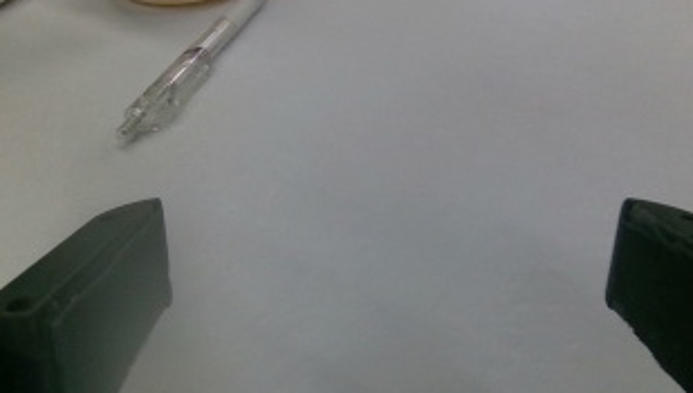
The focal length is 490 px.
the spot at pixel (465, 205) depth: 17 centimeters
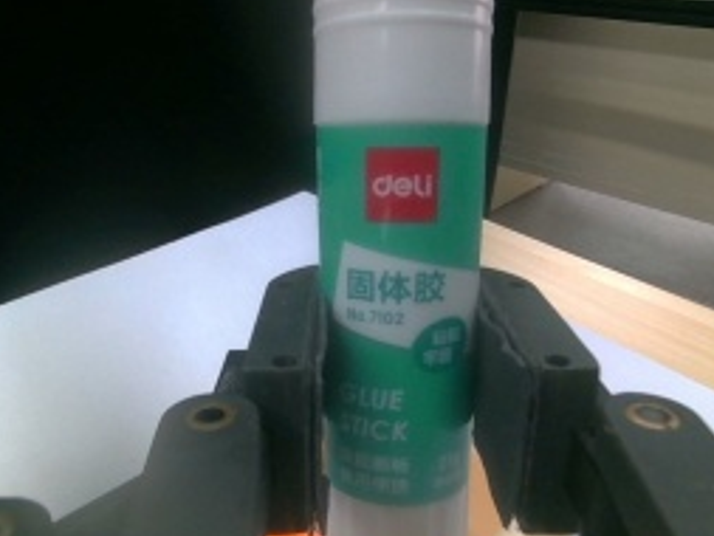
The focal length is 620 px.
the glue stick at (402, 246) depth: 9 centimeters
